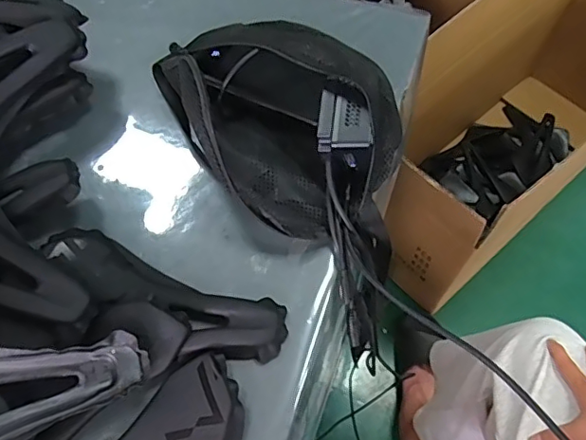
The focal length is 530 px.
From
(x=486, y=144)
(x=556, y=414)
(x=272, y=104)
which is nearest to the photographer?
(x=272, y=104)

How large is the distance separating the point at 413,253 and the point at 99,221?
82.2cm

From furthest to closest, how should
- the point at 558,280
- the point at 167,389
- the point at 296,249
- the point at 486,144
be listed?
the point at 486,144, the point at 558,280, the point at 296,249, the point at 167,389

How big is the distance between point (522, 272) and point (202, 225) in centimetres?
120.3

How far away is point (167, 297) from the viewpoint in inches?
18.28

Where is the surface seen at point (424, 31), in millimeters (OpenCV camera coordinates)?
(155, -223, 630)

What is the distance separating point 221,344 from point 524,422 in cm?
42.3

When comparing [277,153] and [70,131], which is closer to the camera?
[277,153]

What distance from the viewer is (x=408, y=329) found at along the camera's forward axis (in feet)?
4.327

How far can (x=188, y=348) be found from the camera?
0.449 m

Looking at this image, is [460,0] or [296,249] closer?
[296,249]

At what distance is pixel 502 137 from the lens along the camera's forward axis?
1714 millimetres

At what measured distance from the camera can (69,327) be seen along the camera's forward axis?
0.440 meters

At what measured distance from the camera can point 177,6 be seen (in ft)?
2.186

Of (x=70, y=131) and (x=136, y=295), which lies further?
(x=70, y=131)

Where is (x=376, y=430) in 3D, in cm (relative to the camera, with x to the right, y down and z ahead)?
(19.8, 49.7, 125.7)

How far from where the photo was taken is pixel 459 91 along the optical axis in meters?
1.768

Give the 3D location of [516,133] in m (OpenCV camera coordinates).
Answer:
(0.719, -0.279, 1.716)

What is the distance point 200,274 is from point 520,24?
164.0cm

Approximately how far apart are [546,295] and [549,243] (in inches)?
5.78

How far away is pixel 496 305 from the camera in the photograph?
4.848 feet

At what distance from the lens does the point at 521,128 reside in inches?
68.02

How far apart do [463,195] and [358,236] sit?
0.967m
